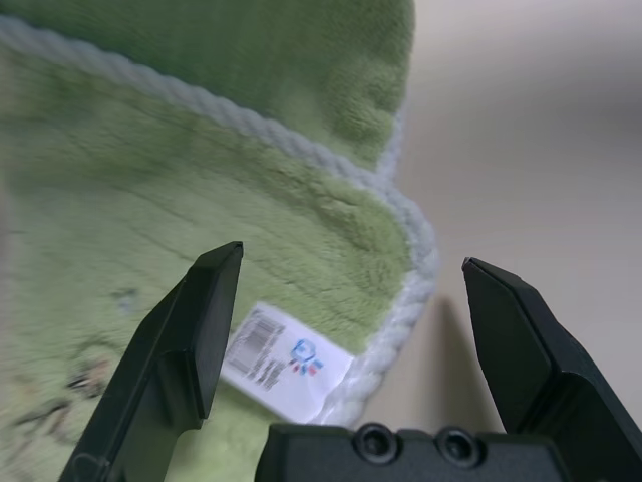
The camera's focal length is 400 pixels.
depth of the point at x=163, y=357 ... 76mm
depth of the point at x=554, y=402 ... 83mm
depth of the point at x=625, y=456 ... 70mm
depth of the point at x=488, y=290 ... 109mm
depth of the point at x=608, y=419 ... 71mm
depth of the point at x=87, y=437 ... 61mm
